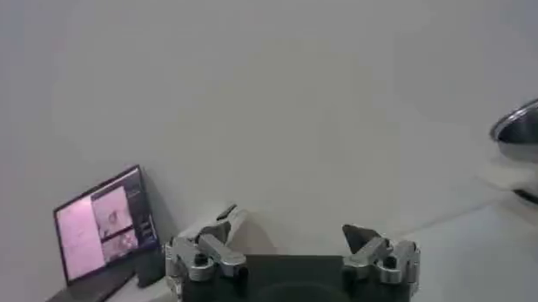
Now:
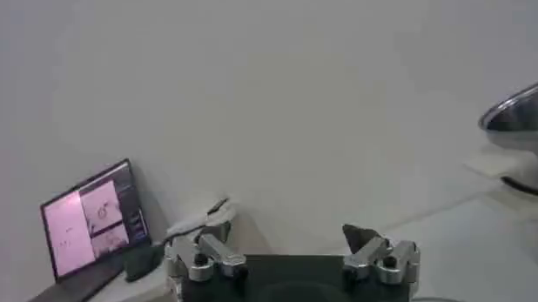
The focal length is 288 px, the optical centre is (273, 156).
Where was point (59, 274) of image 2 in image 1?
[70, 278]
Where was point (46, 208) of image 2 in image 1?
[58, 213]
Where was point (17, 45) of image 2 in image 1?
[34, 55]
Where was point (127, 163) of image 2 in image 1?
[138, 169]
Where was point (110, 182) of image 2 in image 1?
[121, 188]
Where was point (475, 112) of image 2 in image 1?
[485, 121]
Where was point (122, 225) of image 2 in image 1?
[132, 231]
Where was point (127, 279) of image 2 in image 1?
[138, 285]
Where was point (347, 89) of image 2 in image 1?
[356, 97]
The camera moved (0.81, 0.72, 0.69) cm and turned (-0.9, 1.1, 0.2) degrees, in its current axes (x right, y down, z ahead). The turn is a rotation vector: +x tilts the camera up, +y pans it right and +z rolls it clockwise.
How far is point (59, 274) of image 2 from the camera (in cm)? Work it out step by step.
Same point in image 1: (70, 278)
Lens distortion: small
Corrected for the turn = (70, 278) rotated by (0.9, -1.1, -0.2) degrees = (63, 275)
Shift in x = 63 − 59 = 4 px, too small to triangulate
Depth ≈ 84.7 cm
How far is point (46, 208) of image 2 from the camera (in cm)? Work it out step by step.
Same point in image 1: (58, 213)
Lens distortion: small
Corrected for the turn = (58, 213) rotated by (0.9, -1.1, -0.2) degrees = (50, 210)
Shift in x = 50 − 46 = 4 px, too small to triangulate
Depth ≈ 88.9 cm
